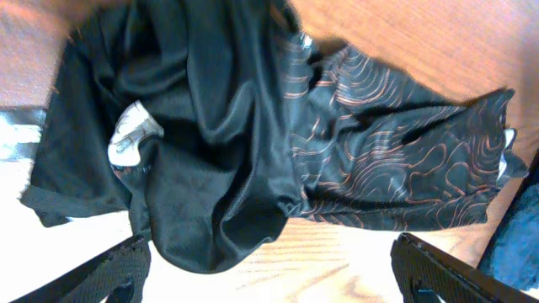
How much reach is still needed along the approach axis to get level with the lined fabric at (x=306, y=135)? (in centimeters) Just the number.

12.7

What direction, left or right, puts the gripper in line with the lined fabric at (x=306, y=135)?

right

